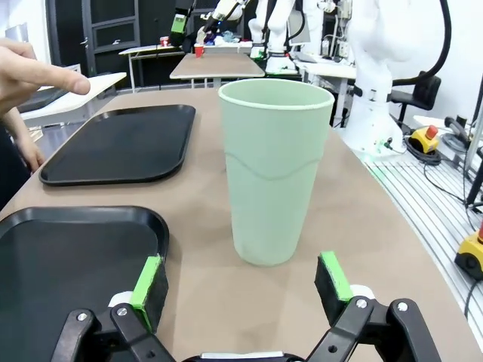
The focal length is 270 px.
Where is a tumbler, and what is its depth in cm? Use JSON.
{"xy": [275, 170], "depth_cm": 19.2}
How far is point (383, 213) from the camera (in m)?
0.327
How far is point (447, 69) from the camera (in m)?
2.077
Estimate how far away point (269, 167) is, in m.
0.191
